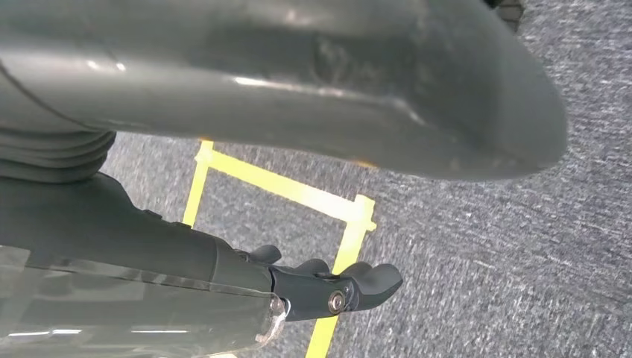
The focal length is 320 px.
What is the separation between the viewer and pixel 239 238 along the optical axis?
79.3 cm

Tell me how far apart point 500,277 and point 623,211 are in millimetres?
184

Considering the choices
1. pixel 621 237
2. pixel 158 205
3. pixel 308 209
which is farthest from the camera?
pixel 158 205

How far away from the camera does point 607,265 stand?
0.441m

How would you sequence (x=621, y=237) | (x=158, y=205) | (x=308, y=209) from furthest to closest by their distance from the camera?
1. (x=158, y=205)
2. (x=308, y=209)
3. (x=621, y=237)

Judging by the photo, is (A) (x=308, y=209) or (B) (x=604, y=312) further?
(A) (x=308, y=209)

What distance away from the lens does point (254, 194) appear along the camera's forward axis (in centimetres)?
77.5

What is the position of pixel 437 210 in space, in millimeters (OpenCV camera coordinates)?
(214, 48, 559)

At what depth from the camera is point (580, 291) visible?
17.88 inches

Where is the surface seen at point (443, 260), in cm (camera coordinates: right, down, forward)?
(22.1, 13.3, 54.9)

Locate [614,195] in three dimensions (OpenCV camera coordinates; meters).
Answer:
(0.416, 0.016, 0.441)

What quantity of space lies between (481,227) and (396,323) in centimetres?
23.1

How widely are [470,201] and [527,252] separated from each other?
11.0 cm

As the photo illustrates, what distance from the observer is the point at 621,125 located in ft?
1.452

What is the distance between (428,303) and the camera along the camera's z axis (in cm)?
55.9

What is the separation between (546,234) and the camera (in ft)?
1.566

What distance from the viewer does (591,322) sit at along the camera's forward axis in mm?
446

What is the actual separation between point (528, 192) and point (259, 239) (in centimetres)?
54.6

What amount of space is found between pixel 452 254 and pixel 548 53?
13.78 inches

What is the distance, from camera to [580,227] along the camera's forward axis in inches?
18.02

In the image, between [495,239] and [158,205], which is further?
[158,205]

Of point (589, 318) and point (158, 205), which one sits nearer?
point (589, 318)

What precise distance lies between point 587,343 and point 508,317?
0.096 meters
